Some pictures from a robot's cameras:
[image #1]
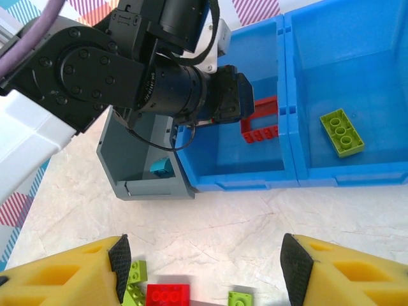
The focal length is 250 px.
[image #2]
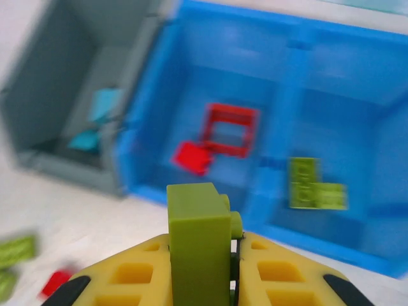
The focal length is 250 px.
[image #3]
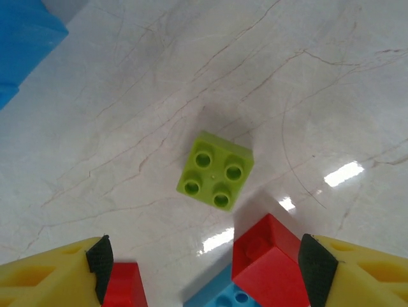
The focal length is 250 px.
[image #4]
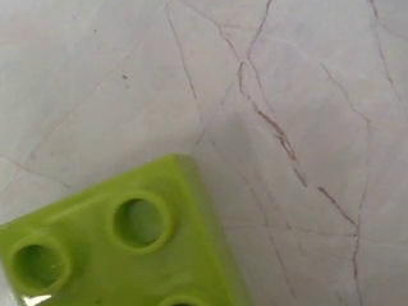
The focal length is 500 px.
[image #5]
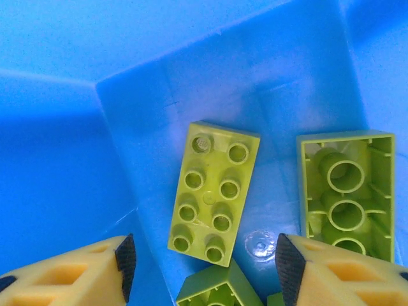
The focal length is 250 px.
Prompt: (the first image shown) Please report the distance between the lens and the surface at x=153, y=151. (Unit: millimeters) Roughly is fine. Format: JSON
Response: {"value_mm": 520}

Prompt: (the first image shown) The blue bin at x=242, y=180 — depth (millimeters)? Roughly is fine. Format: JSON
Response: {"value_mm": 343}

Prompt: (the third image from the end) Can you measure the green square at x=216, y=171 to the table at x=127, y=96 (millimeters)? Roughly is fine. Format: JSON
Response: {"value_mm": 66}

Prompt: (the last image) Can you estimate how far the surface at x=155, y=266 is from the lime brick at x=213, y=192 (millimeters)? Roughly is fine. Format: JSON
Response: {"value_mm": 66}

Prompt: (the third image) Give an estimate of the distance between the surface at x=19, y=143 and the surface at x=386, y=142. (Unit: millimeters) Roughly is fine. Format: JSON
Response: {"value_mm": 217}

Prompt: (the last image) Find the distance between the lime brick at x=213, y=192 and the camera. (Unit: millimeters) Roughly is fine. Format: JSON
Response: {"value_mm": 111}

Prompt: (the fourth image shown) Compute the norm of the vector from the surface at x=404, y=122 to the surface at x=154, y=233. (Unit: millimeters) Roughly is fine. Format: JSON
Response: {"value_mm": 49}

